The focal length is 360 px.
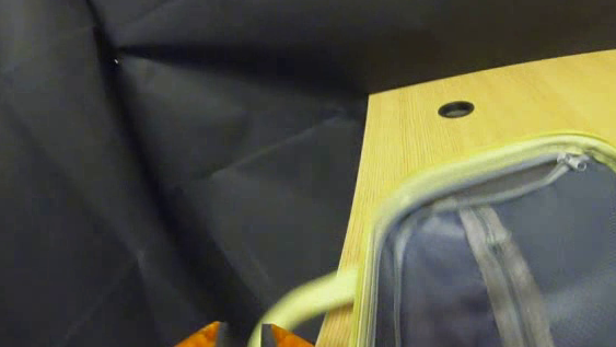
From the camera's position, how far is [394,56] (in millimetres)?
575

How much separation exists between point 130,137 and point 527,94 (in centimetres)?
75.2

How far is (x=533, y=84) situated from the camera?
48.6 cm

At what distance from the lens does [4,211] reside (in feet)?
1.37

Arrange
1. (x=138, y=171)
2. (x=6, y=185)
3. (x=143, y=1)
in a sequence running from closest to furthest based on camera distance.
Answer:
(x=6, y=185), (x=143, y=1), (x=138, y=171)

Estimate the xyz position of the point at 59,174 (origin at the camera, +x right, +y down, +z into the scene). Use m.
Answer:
(-0.446, 0.001, 0.518)

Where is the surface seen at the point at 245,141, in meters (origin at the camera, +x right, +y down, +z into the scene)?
(-0.127, -0.074, 0.708)

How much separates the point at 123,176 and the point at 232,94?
0.956 feet

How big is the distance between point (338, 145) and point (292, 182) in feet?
0.47

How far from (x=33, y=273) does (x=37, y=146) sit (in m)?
0.26

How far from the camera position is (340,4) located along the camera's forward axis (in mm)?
517

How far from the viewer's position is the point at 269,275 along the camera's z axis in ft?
2.96

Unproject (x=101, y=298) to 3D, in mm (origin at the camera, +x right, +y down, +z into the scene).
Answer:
(-390, 280, 552)

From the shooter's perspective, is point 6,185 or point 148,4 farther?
point 148,4

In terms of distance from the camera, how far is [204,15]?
55.2 centimetres

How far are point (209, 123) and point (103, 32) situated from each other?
32.6cm

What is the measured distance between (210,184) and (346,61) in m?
0.41

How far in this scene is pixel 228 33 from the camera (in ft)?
1.89

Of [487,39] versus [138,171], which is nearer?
[487,39]

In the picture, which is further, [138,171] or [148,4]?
[138,171]

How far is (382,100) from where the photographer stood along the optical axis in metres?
0.60

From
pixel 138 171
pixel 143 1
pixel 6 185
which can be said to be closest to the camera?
pixel 6 185

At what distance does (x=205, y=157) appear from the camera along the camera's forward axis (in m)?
0.71
